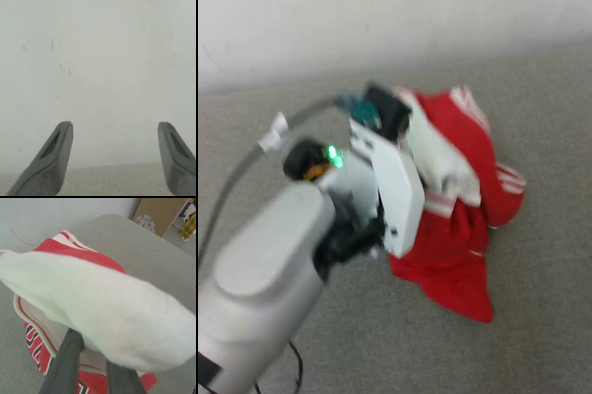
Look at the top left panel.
If I'm looking through this camera, how far away is point [178, 30], in centimetres? A rough figure will do. Answer in JSON.
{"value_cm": 53}

distance from point [56, 74] to point [6, 43], in centimetres? A rough figure will do. Answer in JSON.
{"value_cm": 13}

What's the distance from my viewpoint to point [173, 117], in centimetres? A rough figure will do. Answer in JSON.
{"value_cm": 59}

Next, the distance between point [178, 30] and point [173, 117]. Answer in centimetres. A rough figure will do. Answer in JSON.
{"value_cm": 22}

In this picture, how far from the camera is point [6, 43], in centimetres? A rough figure will do. Answer in JSON.
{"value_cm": 53}

depth from camera for point [167, 100]
Answer in centimetres. A rough figure will do. Answer in JSON.
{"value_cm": 58}

Tell me how far into the scene point [26, 41] sits, measured from the camera. Answer in centimetres. A rough figure will do. Answer in JSON.
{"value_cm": 53}

Point [32, 44] and point [167, 100]: distance, in centimetres? A rough figure will do. Answer in JSON.
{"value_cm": 36}

